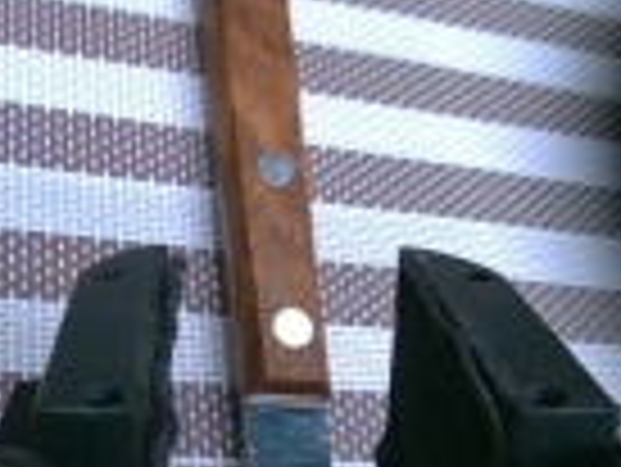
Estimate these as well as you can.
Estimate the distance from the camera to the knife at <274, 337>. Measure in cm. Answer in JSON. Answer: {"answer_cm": 14.5}
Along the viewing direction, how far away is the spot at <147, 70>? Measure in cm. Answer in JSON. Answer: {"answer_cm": 16.9}
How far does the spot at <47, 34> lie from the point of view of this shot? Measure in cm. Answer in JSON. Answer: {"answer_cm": 16.4}
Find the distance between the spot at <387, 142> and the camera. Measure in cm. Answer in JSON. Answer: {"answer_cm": 18.4}
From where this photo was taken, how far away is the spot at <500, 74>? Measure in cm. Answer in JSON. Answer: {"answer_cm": 20.5}
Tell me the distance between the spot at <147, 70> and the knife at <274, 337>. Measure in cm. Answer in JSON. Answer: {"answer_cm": 5.4}
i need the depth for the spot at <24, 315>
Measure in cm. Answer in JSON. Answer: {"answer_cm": 13.9}
